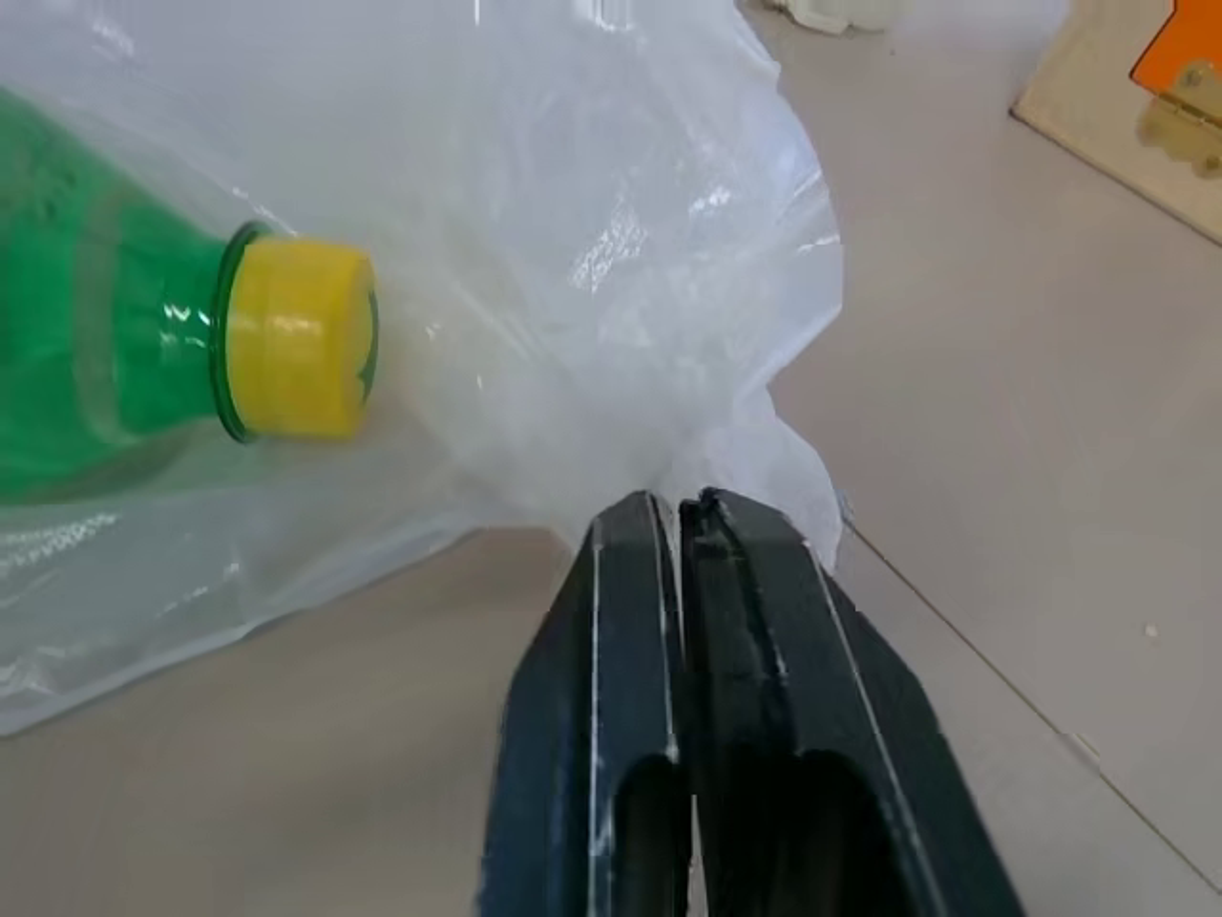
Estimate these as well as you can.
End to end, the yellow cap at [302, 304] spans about 0.030 m.
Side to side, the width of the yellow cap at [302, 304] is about 0.021 m.
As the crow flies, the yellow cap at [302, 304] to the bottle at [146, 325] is 0.020 m.
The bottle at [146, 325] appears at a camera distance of 0.099 m.
